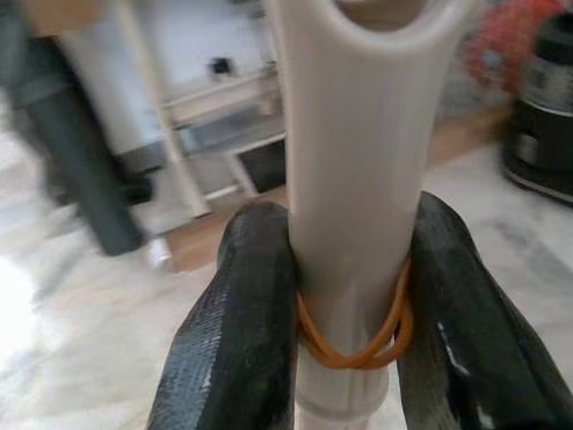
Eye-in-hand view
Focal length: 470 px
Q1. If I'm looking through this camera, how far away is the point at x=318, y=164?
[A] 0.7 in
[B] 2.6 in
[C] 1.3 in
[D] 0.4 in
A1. B

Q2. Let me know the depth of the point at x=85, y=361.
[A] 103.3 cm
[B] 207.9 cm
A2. A

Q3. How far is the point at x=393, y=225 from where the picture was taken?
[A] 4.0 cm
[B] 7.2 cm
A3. B

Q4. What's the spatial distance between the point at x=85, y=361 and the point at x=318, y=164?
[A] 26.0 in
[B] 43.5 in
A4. B

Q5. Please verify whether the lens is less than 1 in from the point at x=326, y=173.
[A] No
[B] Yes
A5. A

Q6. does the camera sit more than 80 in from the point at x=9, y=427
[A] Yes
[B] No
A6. B

